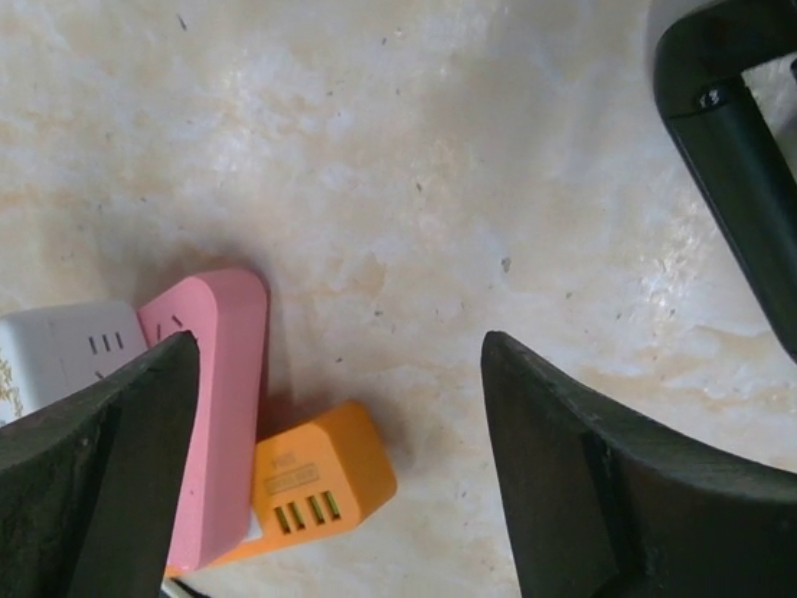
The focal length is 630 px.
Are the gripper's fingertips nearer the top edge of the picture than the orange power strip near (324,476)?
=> Yes.
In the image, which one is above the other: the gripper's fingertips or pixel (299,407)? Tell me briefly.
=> The gripper's fingertips appear above pixel (299,407) in the image.
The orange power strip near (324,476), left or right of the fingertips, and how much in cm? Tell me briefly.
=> For the orange power strip near (324,476): 1.0 cm left.
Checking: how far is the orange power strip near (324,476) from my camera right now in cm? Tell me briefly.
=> Roughly 26.8 cm from the viewpoint.
